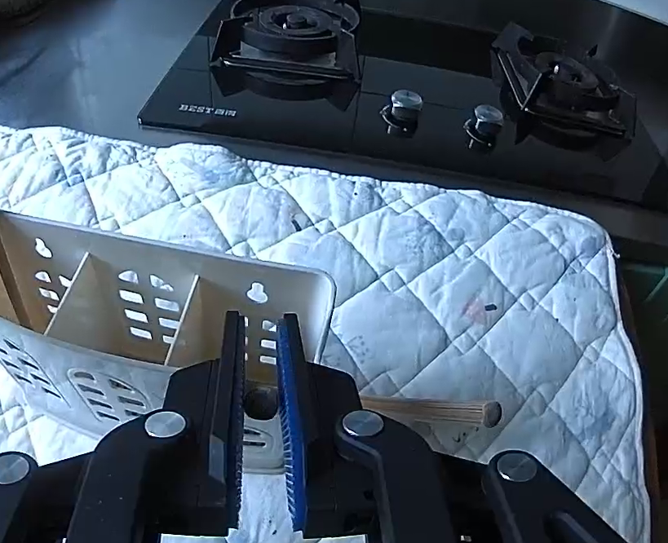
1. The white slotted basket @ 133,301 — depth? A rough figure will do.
26 cm
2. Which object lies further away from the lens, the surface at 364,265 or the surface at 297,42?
The surface at 297,42
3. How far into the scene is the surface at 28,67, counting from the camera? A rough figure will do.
60 cm
